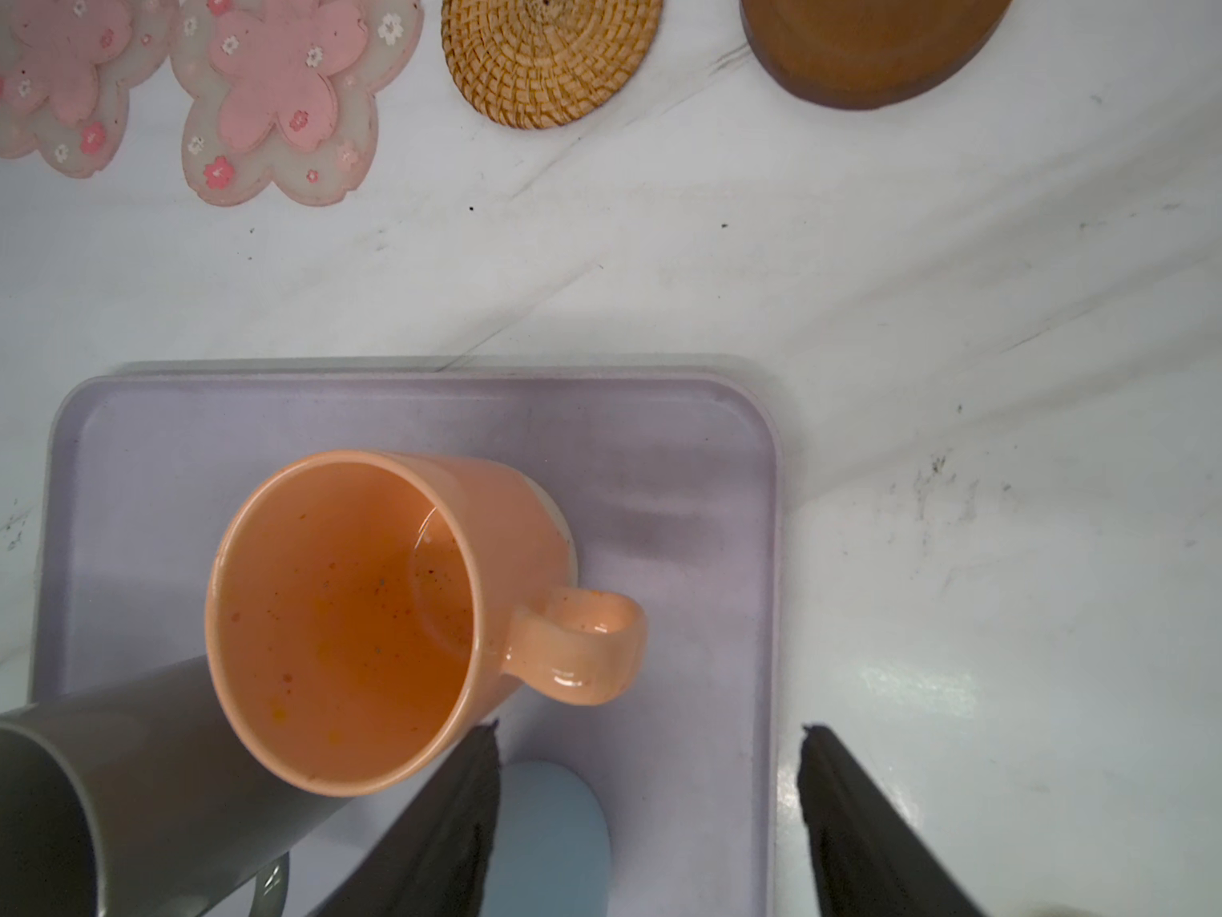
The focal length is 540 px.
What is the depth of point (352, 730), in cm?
16.9
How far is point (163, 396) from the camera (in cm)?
28.6
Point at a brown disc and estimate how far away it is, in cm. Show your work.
Position in the image: (855, 54)
Opposite edges: (756, 54), (973, 54)
Apparent span = 973 - 756 = 217 px
Physical span ~ 8.2 cm
Distance = focal length * physical span / apparent span = 540 * 8.2 / 217 = 20.4 cm
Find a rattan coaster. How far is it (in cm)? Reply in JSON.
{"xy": [540, 58], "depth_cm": 24.6}
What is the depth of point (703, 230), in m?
0.231
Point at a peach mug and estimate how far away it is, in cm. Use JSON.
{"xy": [396, 599], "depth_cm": 22.6}
